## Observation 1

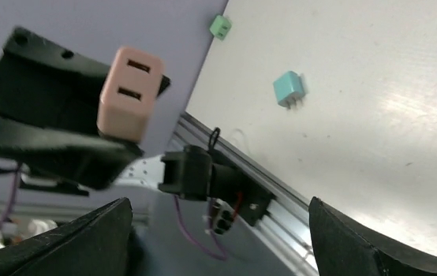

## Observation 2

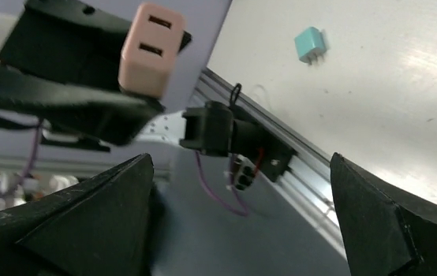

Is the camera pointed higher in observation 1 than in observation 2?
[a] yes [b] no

a

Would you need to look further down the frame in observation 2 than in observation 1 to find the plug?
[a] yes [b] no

b

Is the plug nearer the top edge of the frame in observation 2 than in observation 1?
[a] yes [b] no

a

